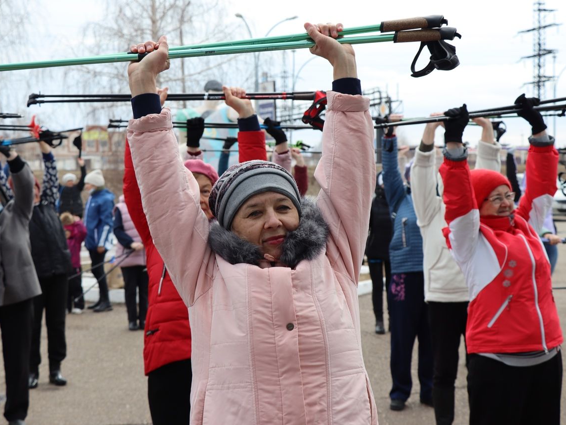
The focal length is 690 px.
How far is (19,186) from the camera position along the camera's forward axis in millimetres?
5188

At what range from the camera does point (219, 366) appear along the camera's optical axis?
2.26m

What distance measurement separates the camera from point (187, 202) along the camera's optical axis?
239 centimetres

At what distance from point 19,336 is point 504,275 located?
11.8ft

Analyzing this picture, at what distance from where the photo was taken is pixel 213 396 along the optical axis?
7.39 ft

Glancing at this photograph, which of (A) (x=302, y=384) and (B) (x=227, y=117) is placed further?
(B) (x=227, y=117)

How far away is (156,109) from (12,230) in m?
3.51

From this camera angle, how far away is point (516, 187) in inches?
205

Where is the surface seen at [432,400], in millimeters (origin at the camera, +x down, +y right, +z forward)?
(1572, 1251, 5766)

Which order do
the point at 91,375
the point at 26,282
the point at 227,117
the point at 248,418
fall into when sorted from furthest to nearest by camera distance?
the point at 227,117
the point at 91,375
the point at 26,282
the point at 248,418

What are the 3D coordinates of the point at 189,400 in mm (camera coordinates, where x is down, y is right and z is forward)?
(944, -471, 3442)

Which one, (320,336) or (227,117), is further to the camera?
(227,117)

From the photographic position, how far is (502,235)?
3.95m

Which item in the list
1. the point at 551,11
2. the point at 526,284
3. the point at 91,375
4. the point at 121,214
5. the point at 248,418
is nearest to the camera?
the point at 248,418

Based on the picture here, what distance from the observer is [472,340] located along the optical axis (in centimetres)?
388

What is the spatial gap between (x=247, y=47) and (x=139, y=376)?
513 cm

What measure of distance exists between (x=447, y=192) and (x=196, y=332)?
1.97m

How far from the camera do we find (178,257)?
2395 millimetres

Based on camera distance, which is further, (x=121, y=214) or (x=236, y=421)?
(x=121, y=214)

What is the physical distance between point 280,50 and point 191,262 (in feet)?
2.80

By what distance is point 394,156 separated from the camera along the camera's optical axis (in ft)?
18.0

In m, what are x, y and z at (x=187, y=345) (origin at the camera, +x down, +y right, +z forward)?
(0.65, -0.47, 3.38)

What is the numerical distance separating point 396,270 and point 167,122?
384 cm
